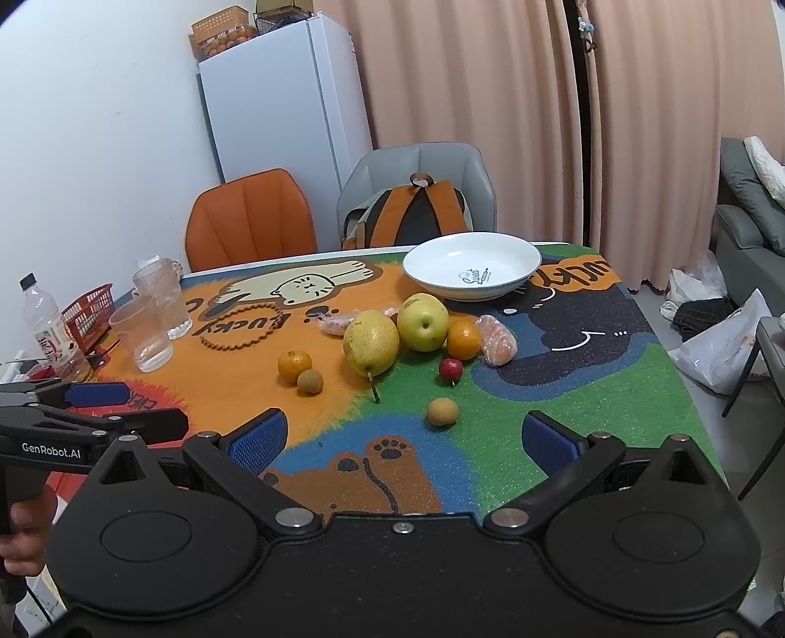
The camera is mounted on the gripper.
the wrapped peeled mandarin - width: 35 millimeters
the yellow-green apple real width: 55 millimeters
the big yellow pear distance from viewpoint: 364 millimeters
depth to the empty white bowl: 569 millimeters
the backpack depth: 921 millimeters
more distant: the kiwi or the tan longan: the kiwi
